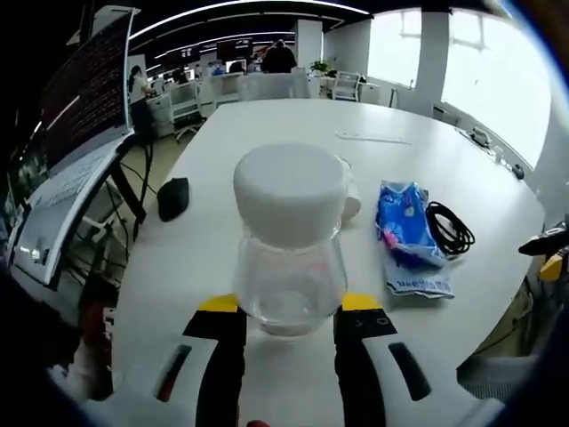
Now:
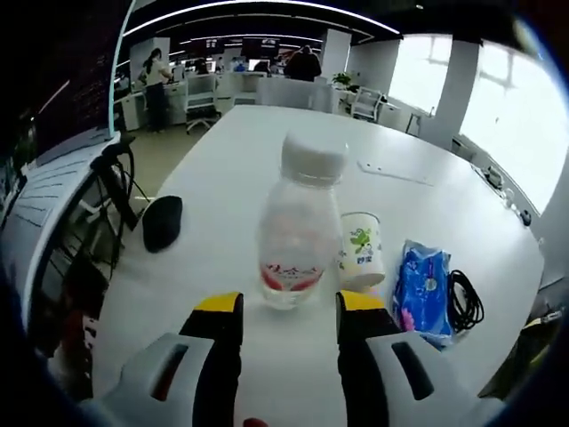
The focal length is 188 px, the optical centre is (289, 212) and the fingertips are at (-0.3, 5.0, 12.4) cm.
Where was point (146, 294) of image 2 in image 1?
[163, 255]
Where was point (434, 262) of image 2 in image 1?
[409, 194]
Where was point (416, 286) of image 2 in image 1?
[395, 213]
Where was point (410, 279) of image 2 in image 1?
[389, 210]
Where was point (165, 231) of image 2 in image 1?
[177, 201]
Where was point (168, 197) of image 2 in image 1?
[175, 180]
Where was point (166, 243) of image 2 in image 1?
[178, 213]
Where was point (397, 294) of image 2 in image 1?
[379, 221]
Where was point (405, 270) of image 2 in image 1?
[383, 203]
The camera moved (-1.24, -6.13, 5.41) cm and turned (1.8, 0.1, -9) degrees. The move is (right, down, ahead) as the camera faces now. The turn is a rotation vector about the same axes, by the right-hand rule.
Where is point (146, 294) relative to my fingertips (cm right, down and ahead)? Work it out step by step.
Match in image 1: (163, 255)
Lens distortion: too large to triangulate
Estimated depth ≈ 16.2 cm
Right of the camera ≈ -17.4 cm
Down from the camera ≈ 9.9 cm
From the fingertips = (right, down, depth) - fingertips = (-17.4, 9.9, 16.2) - (-0.3, 5.0, 12.4) = (-17.1, 4.9, 3.8) cm
Between the fingers? no
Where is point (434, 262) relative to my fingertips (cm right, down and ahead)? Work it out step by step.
Match in image 1: (409, 194)
Lens distortion: too large to triangulate
Estimated depth ≈ 19.8 cm
Right of the camera ≈ 20.1 cm
Down from the camera ≈ 7.1 cm
From the fingertips = (right, down, depth) - fingertips = (20.1, 7.1, 19.8) - (-0.3, 5.0, 12.4) = (20.4, 2.1, 7.4) cm
Between the fingers? no
